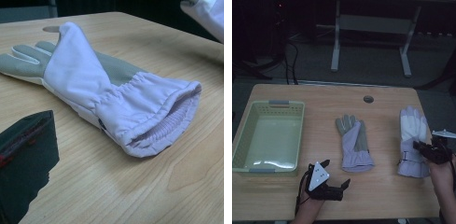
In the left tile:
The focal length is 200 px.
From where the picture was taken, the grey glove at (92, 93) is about 183 mm away.
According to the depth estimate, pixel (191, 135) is 187 mm from the camera.
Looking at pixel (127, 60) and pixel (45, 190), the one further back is pixel (127, 60).
